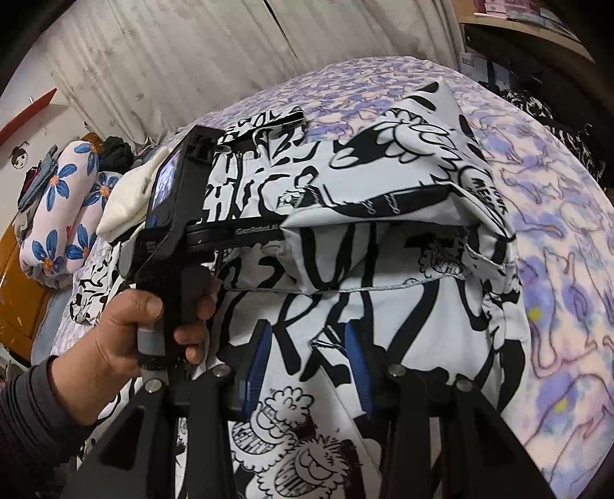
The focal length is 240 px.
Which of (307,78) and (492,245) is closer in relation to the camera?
(492,245)

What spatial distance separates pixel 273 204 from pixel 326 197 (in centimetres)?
17.4

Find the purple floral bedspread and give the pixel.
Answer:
[557,307]

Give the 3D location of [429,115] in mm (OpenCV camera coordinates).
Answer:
(102, -124, 149)

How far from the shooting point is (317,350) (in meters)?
0.175

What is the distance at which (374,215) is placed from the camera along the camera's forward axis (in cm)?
13.8

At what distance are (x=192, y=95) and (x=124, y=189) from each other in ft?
3.196

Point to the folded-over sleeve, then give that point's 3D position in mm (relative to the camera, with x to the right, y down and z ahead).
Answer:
(392, 180), at (54, -53, 138)

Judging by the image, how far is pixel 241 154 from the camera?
0.453 meters

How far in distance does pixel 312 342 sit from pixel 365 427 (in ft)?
0.261

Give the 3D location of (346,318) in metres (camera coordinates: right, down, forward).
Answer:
(0.031, 0.044, 0.183)

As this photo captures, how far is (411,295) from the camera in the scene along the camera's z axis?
0.546 feet

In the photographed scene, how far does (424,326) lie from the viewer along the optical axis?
0.484ft

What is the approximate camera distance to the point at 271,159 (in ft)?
1.361

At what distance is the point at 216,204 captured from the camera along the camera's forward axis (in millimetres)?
391

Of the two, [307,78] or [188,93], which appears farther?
[188,93]

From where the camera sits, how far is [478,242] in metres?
0.122

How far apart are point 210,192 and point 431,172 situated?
0.406 meters

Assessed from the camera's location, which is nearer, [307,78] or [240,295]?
[240,295]
